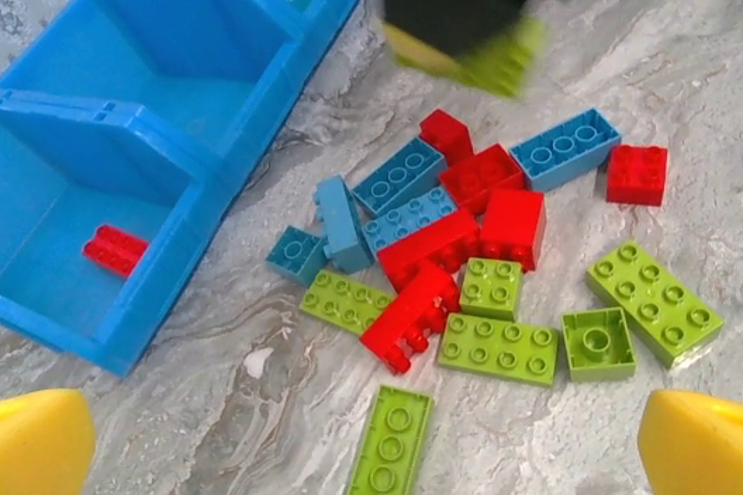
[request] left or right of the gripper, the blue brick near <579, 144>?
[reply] My answer: right.
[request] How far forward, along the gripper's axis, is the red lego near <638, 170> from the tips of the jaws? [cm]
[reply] 24.6 cm forward.
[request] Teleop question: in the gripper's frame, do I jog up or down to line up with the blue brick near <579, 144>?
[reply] For pointing at the blue brick near <579, 144>, the required vertical shift in the end effector's frame is down.
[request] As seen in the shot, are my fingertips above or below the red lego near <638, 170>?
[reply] In the shot, the fingertips are below the red lego near <638, 170>.
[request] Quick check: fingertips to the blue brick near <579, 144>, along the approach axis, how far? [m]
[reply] I'd say 0.277 m.
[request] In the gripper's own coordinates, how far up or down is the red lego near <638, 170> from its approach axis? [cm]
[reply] The up/down offset of the red lego near <638, 170> from the tool axis, in the tool frame, is 4.8 cm down.
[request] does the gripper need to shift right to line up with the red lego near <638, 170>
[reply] Yep.
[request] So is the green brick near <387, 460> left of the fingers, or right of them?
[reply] Should be right.
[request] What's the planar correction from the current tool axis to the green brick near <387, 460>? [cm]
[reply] It's 1.4 cm right and 17.5 cm down in the gripper's frame.
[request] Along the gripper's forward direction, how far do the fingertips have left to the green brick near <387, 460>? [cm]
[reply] Around 14.1 cm to go.
